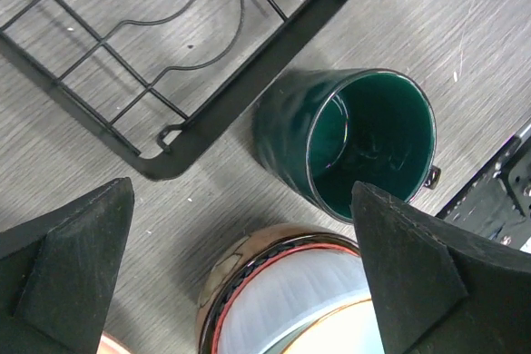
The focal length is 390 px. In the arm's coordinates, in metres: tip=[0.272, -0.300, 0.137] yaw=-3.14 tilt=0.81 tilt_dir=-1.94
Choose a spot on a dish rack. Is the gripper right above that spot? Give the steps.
Dish rack: at (152, 65)
Spot straight below the gripper: (204, 160)
Gap right in the image ≈ -0.015 m
Gap up in the image ≈ 0.050 m
Image right, in the arm's axes = (cos(yaw), sin(yaw)) = (cos(-3.14), sin(-3.14)) = (-1.000, -0.002)
Image up, in the arm's axes = (-sin(yaw), cos(yaw)) = (0.002, -1.000)
Move = gap right * image right + gap up * image up = -0.015 * (-1.000, -0.002) + 0.050 * (0.002, -1.000) = (0.015, -0.050) m
New position = tip + move = (0.272, -0.300) + (0.015, -0.050) = (0.287, -0.350) m
Length of the move = sqrt(0.015^2 + (-0.050)^2) = 0.052 m
Lined up (within 0.02 m)? 0.052 >= 0.02, so no
